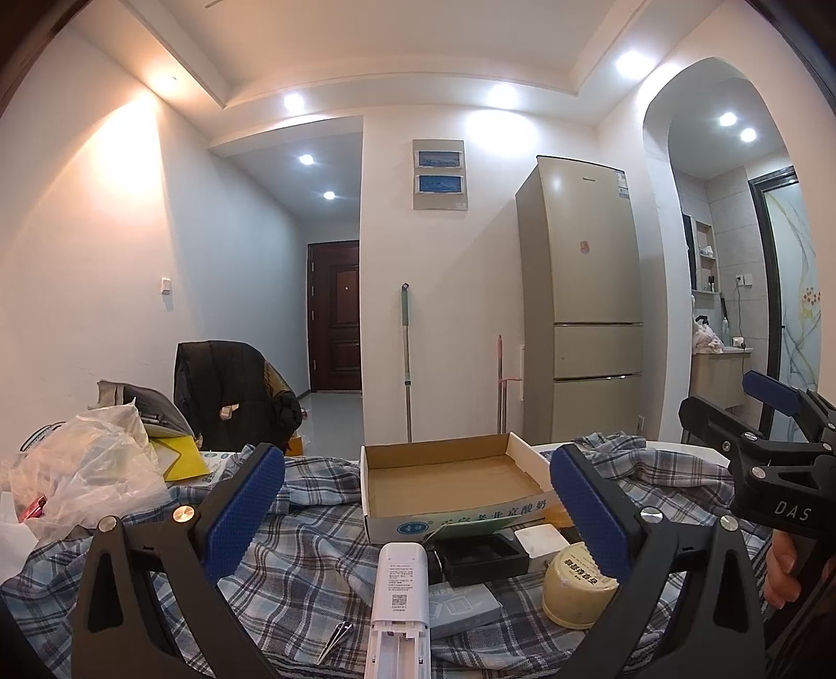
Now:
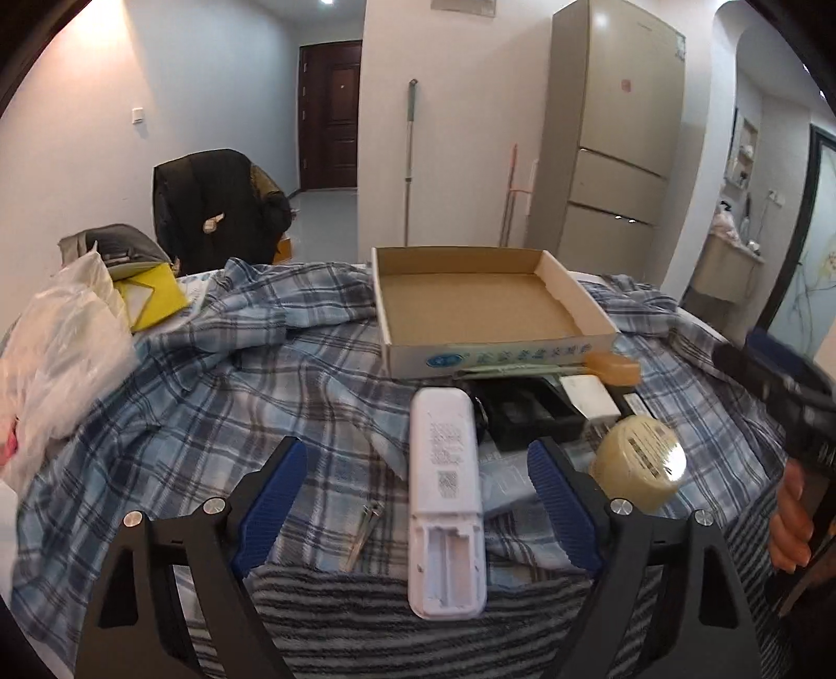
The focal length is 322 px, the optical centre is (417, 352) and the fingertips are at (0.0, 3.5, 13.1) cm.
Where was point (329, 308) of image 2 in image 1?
[326, 493]
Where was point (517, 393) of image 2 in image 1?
[474, 548]
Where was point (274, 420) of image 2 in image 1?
[274, 563]
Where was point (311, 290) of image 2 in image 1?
[311, 477]
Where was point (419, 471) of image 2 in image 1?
[378, 595]
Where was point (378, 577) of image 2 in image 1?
[342, 668]
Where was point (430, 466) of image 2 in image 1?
[386, 591]
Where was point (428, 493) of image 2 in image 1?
[383, 608]
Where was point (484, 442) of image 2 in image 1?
[440, 582]
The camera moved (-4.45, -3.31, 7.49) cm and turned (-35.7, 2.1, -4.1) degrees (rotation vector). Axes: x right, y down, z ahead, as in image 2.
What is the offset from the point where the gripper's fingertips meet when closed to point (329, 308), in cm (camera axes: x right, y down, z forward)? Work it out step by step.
Match in image 1: (326, 493)
Lens distortion: too large to triangulate
Depth by eye ≈ 32.6 cm
Right of the camera ≈ -9.2 cm
Down from the camera ≈ -4.6 cm
Offset = (right, down, depth) - fingertips = (-9.2, -4.6, 32.6) - (0.0, 3.5, 13.1) = (-9.2, -8.1, 19.5) cm
Is that point where the fingertips would close? no
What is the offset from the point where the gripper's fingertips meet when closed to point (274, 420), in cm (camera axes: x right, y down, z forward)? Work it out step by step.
Match in image 1: (274, 563)
Lens distortion: too large to triangulate
Depth by eye ≈ 21.8 cm
Right of the camera ≈ -10.6 cm
Down from the camera ≈ 5.0 cm
Offset = (right, down, depth) - fingertips = (-10.6, 5.0, 21.8) - (0.0, 3.5, 13.1) = (-10.6, 1.5, 8.7) cm
Is that point where the fingertips would close? no
